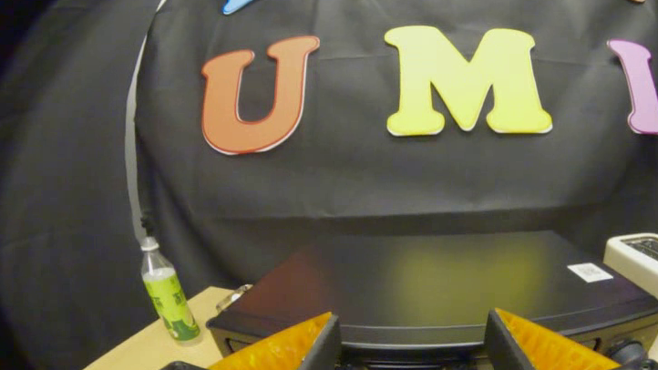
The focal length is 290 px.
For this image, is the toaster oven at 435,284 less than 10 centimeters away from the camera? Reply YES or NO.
NO
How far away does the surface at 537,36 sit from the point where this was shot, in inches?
18.6 inches
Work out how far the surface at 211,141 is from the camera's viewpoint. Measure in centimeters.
65.8 centimeters
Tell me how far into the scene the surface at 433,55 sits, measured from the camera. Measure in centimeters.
54.2 centimeters
